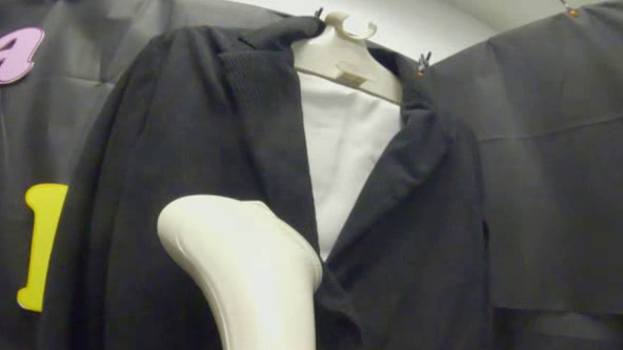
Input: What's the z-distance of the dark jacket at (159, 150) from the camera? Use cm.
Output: 22.0 centimeters
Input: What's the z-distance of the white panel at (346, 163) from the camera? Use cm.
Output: 27.9 centimeters
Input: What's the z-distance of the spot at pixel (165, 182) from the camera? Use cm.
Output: 21.1 centimeters
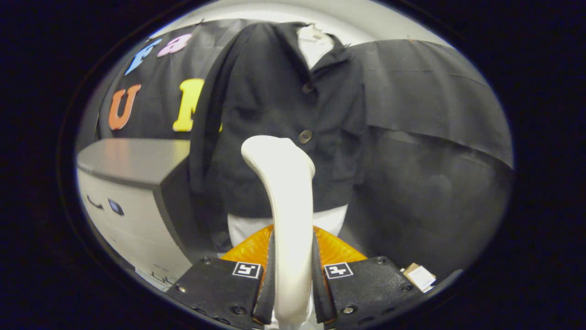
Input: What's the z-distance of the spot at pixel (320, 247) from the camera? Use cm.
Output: 9.6 centimeters
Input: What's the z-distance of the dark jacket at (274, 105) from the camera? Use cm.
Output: 24.8 centimeters
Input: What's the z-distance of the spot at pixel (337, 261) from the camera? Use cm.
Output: 7.4 centimeters
